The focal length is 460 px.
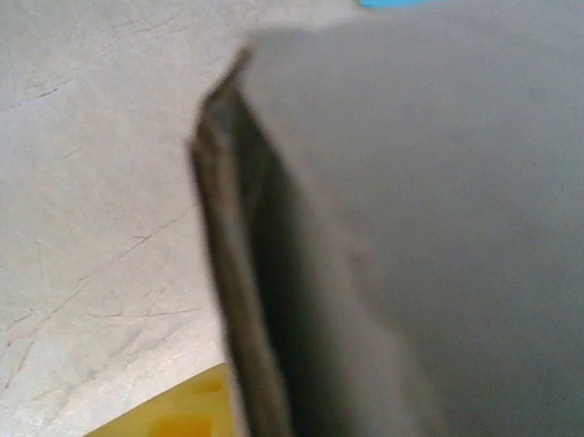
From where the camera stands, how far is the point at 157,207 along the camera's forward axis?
0.750 feet

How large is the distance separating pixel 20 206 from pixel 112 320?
69mm

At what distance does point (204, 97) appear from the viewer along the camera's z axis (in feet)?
0.786

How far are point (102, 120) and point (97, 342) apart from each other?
10.5 centimetres

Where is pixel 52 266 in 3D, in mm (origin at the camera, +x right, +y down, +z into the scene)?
(-107, 22, 199)

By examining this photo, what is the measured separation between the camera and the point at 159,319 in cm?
23.5

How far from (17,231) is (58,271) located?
0.025m

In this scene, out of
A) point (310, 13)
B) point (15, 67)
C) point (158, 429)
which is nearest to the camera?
point (158, 429)

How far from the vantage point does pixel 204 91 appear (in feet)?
0.786

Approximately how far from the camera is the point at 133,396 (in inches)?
9.02

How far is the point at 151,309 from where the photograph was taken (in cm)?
23.2

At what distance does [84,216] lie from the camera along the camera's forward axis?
206mm

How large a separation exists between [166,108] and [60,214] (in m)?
0.073

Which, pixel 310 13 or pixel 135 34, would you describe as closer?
pixel 135 34

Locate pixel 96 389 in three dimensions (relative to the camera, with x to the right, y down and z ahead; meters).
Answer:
(-0.095, 0.083, 0.216)

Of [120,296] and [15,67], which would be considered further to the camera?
[120,296]

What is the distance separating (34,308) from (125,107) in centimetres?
10.0

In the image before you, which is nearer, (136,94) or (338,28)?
(136,94)

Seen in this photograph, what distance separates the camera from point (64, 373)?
206mm

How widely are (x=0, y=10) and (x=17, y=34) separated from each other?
0.011 m

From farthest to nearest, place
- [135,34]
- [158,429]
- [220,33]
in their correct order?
[220,33] → [135,34] → [158,429]

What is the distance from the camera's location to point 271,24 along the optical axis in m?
0.262

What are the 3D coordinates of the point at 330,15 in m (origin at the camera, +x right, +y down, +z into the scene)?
(0.024, -0.126, 0.290)
